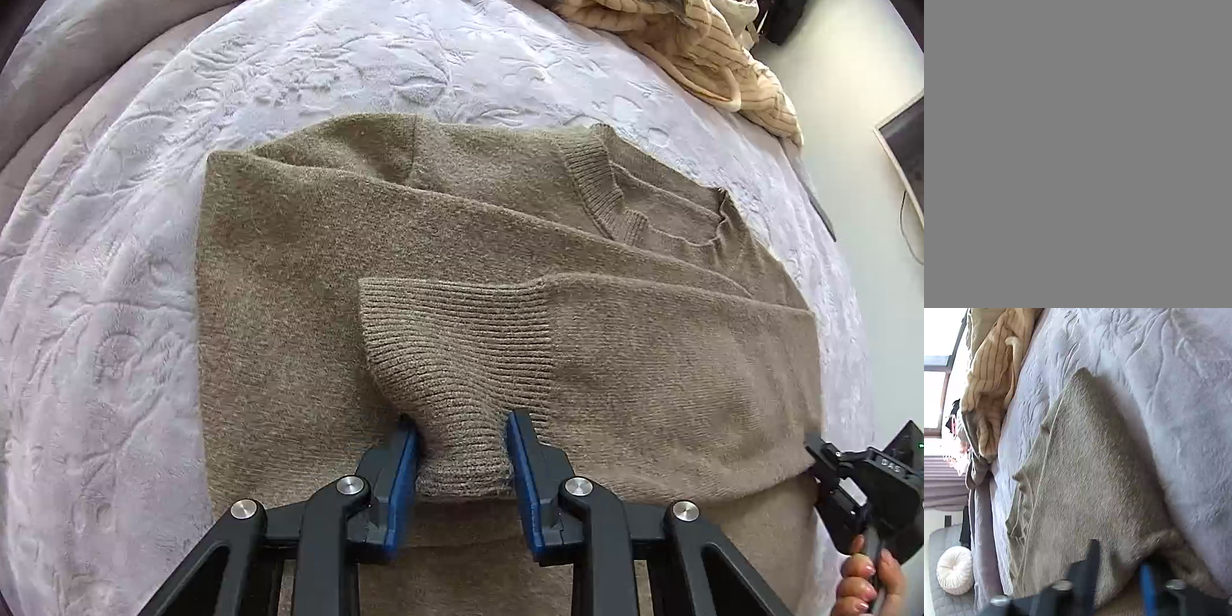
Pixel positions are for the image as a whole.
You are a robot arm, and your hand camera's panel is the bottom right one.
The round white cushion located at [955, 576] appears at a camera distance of 1.110 m.
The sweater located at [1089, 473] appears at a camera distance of 0.130 m.
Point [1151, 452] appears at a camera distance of 0.105 m.
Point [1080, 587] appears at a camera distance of 0.074 m.
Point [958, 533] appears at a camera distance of 1.556 m.
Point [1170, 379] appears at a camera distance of 0.096 m.
